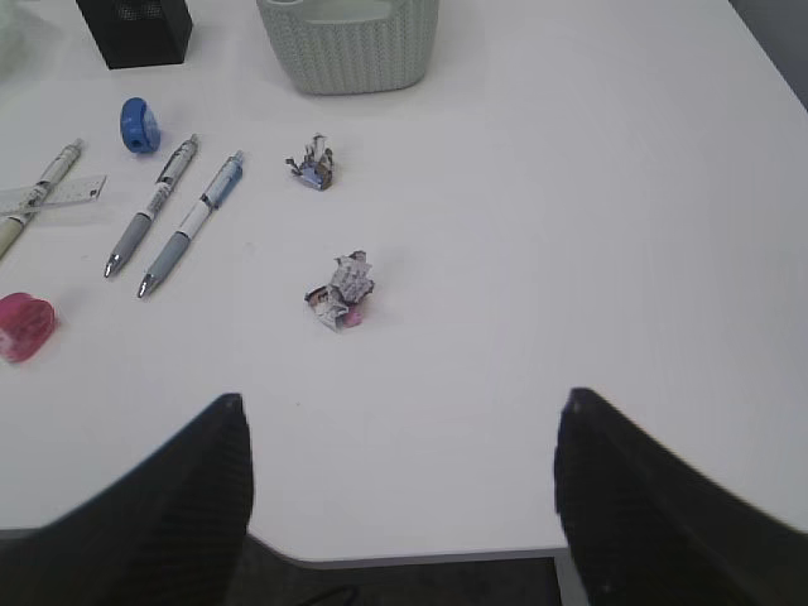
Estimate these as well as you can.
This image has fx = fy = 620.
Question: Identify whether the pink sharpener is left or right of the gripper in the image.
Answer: Left

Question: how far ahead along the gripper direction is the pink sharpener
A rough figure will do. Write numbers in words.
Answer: Twenty-five centimetres

